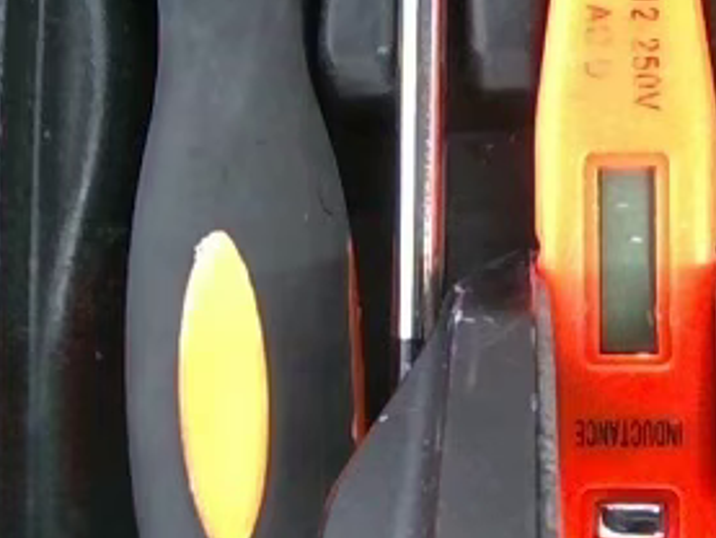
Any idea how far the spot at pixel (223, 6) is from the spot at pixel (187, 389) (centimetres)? They're about 3.9 centimetres apart.
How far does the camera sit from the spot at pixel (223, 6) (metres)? Roughly 0.108 metres from the viewpoint.
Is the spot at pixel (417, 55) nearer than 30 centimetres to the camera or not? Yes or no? yes
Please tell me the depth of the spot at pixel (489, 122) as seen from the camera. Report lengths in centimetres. Estimated at 11.1 centimetres.
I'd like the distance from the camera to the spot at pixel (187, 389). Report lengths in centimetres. About 10.3 centimetres from the camera.
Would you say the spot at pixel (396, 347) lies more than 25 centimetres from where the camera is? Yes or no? no
